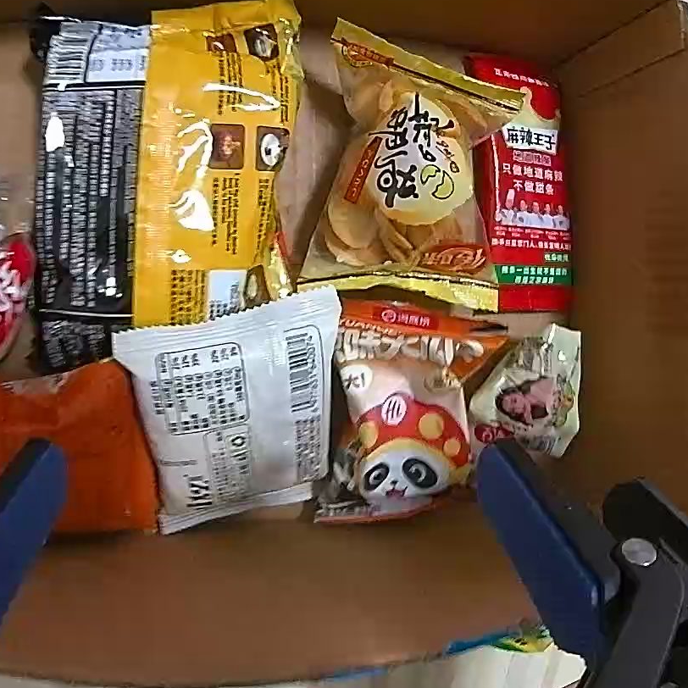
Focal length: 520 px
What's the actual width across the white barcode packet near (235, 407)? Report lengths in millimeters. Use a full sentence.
Width-wise, the white barcode packet near (235, 407) comes in at 72 millimeters.
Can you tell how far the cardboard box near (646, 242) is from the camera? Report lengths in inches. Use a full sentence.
Measured from the camera, the cardboard box near (646, 242) is 7.7 inches away.
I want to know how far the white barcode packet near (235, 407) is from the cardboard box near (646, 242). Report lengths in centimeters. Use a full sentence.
The distance separating the white barcode packet near (235, 407) and the cardboard box near (646, 242) is roughly 19.9 centimeters.
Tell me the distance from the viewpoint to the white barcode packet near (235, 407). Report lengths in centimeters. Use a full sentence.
The z-distance from the camera to the white barcode packet near (235, 407) is 18.7 centimeters.
